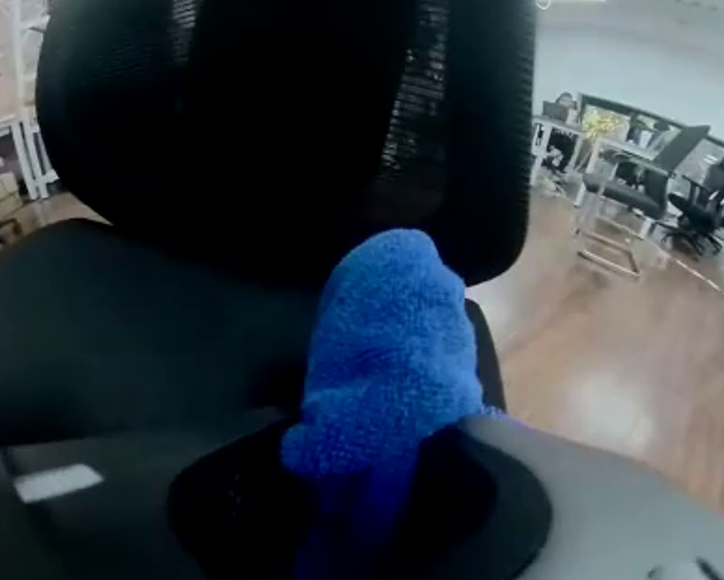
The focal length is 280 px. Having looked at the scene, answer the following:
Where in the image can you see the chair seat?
(79, 329)

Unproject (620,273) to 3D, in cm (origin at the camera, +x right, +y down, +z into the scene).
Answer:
(160.3, -6.7, 138.4)

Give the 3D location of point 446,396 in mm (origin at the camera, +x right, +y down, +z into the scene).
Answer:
(26, 33, 83)

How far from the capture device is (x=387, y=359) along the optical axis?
0.289 feet

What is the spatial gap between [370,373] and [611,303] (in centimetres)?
161.8

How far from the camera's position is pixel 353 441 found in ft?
0.256

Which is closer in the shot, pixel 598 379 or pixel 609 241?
pixel 598 379

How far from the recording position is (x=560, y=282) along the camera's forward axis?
1.250 m

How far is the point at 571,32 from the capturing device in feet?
7.309

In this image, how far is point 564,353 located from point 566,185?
2.811 metres

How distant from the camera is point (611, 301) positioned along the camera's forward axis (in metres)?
1.148

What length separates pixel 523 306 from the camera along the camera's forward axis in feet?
3.562

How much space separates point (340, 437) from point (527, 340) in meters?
1.054

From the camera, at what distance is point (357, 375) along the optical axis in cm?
8.9

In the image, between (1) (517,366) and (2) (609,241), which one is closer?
(1) (517,366)

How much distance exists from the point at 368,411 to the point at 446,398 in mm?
24

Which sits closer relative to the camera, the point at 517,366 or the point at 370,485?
the point at 370,485

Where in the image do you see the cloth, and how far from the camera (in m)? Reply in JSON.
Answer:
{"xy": [390, 347], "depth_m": 0.089}

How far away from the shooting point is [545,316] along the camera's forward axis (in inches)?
41.07
